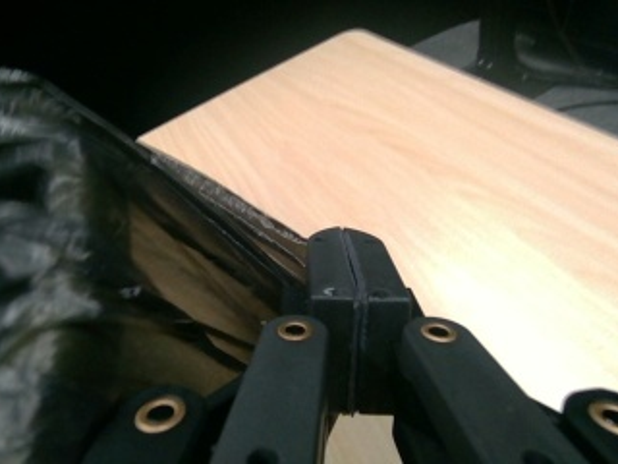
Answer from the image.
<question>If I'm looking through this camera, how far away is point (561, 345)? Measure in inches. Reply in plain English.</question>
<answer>The distance from the camera to point (561, 345) is 8.9 inches.</answer>
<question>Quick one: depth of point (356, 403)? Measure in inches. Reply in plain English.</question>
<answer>The estimated depth of point (356, 403) from the camera is 3.3 inches.</answer>
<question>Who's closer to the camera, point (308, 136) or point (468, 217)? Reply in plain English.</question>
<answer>Looking at point (308, 136) and point (468, 217), the camera sits closer to point (468, 217).</answer>
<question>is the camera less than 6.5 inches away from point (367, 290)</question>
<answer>Yes</answer>
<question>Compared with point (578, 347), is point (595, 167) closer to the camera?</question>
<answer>No</answer>
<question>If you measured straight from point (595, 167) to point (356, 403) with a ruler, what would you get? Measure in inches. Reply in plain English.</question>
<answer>The Euclidean distance from point (595, 167) to point (356, 403) measures 11.7 inches.</answer>
